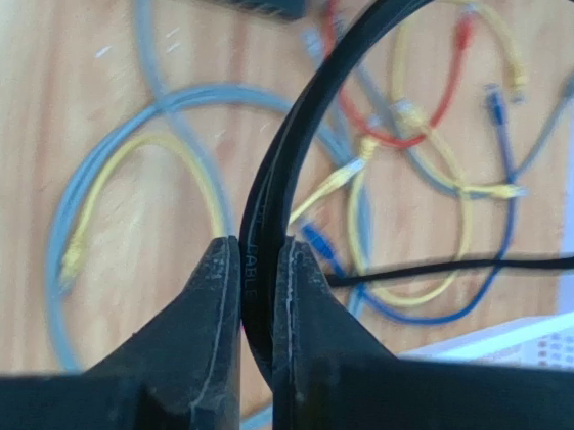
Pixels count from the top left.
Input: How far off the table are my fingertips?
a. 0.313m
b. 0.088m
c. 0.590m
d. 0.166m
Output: a.
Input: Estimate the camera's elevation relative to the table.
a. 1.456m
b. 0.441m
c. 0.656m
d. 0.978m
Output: b.
